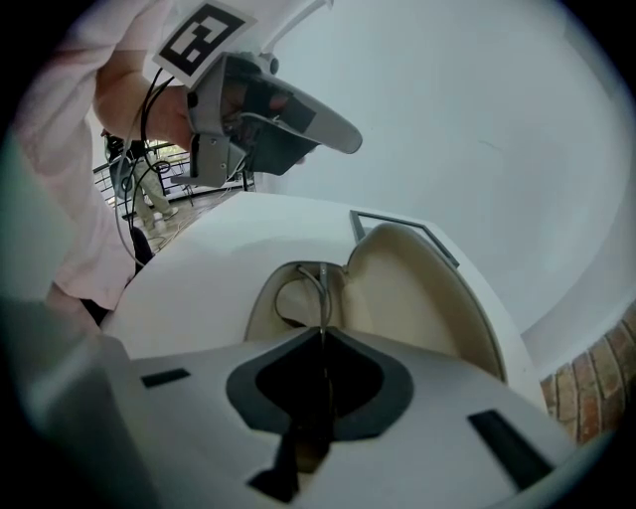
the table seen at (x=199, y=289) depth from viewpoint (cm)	13.6
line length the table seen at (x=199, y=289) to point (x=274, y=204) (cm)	25.1
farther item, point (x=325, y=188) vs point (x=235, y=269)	point (x=325, y=188)
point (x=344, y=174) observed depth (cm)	75.6
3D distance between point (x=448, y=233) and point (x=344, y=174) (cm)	57.9
